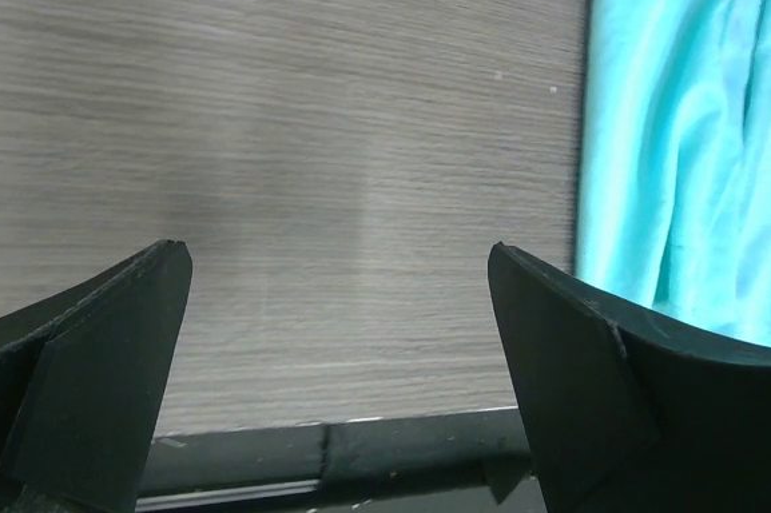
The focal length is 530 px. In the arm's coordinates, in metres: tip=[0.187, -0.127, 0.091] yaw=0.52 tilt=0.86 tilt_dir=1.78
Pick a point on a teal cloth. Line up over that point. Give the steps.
Teal cloth: at (676, 213)
Spot straight below the gripper: (275, 224)
Offset right in the image: about 0.220 m
Offset up in the image: about -0.003 m
Image right, in the arm's axes = (cos(yaw), sin(yaw)) = (cos(0.52), sin(0.52)) = (0.868, 0.497)
Image up, in the arm's axes = (-sin(yaw), cos(yaw)) = (-0.497, 0.868)
Move = offset right * image right + offset up * image up = 0.220 * (0.868, 0.497) + (-0.003) * (-0.497, 0.868) = (0.192, 0.107) m
New position = tip + move = (0.187, -0.127) + (0.192, 0.107) = (0.379, -0.020) m
Length of the move = sqrt(0.192^2 + 0.107^2) = 0.220 m
Lined up before moving (within 0.02 m)? 0.220 >= 0.02, so no
